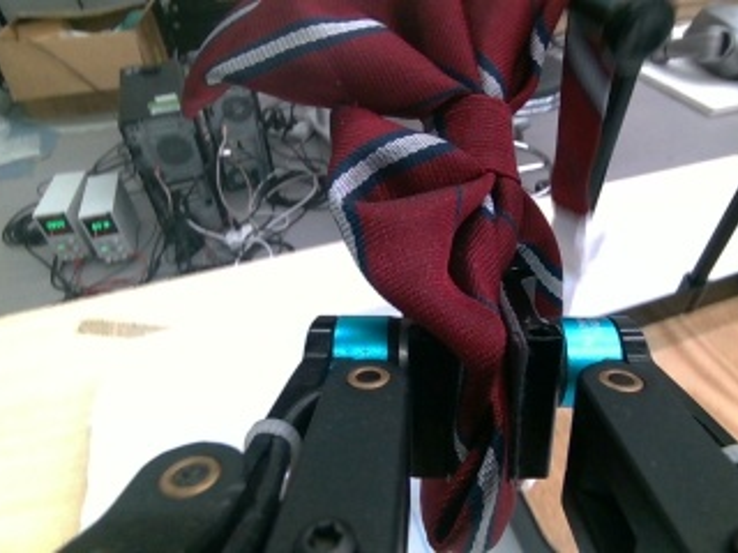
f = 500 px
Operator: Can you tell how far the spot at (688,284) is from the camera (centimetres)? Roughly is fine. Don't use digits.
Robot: twenty-five centimetres
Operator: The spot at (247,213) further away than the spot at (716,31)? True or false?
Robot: false
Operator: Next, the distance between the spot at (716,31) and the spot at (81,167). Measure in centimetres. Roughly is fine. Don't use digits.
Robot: two hundred forty-eight centimetres
